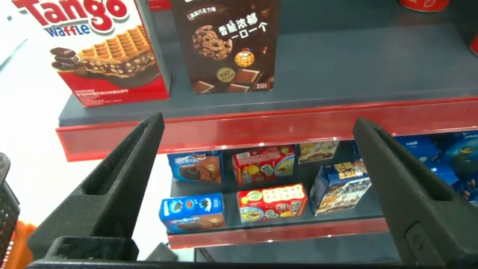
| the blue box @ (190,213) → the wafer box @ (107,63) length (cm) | 33.5 |
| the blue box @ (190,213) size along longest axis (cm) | 12.3 |
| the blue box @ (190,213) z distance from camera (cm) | 47.1 |
